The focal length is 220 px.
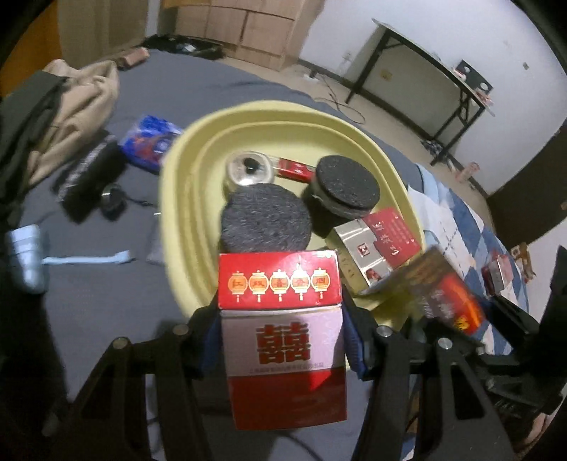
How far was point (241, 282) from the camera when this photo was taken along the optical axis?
0.316 feet

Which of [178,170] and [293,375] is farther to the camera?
[178,170]

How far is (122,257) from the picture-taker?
0.146m

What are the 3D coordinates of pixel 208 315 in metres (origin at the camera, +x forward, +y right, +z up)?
(0.088, -0.032, -0.036)

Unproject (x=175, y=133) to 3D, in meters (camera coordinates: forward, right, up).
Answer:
(0.188, -0.111, 0.107)

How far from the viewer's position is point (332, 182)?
0.562ft

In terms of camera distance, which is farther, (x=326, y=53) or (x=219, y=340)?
(x=326, y=53)

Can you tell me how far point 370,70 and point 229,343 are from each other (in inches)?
78.73

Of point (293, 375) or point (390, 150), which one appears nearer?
point (293, 375)

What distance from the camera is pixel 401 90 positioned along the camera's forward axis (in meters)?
1.354

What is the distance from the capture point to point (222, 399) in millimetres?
129

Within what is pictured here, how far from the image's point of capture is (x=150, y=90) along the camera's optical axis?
222mm

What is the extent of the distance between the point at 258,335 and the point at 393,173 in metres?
0.232

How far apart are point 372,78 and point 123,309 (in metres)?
2.120

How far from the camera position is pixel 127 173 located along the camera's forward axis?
0.173 meters

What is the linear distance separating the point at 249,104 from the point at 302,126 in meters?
0.066

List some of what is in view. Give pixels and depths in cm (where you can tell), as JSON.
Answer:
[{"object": "red-and-silver box", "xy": [375, 245]}, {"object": "red-and-white box", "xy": [280, 284], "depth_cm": 9.7}, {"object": "yellow basin", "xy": [184, 170], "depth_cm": 16.2}, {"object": "beige bag", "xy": [81, 96]}, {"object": "blue packet", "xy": [149, 142], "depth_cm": 17.7}, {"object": "metal can", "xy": [248, 170], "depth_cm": 17.9}]

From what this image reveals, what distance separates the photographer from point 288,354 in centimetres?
8.7
